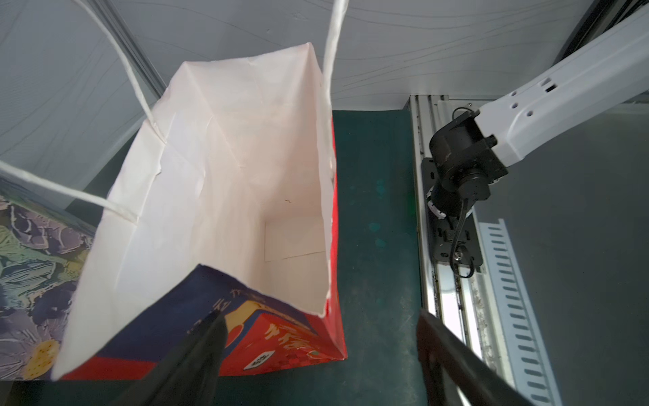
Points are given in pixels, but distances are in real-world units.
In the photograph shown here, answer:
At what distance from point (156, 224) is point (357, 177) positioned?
13.48 inches

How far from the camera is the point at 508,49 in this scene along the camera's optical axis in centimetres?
46.7

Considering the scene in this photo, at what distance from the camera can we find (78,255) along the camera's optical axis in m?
0.20

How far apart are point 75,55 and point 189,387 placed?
0.74 m

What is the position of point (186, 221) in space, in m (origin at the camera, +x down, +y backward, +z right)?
(0.021, -0.198, -0.117)

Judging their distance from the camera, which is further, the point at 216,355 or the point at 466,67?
the point at 466,67

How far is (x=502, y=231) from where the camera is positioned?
1.172 ft

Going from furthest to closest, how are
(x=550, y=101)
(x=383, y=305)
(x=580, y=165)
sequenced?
(x=580, y=165) → (x=383, y=305) → (x=550, y=101)

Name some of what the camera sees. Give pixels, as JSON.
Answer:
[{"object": "cord handle", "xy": [332, 52]}]

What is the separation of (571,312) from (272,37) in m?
0.68

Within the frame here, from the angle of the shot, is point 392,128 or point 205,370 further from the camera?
point 392,128

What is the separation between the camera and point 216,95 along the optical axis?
0.22 meters

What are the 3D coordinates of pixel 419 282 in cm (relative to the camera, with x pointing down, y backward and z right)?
(11.8, -33.1, 14.4)

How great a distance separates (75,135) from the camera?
50.5 cm

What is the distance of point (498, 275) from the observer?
0.32m

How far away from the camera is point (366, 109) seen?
620mm

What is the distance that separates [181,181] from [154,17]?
1.881 ft

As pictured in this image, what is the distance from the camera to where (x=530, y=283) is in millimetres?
313
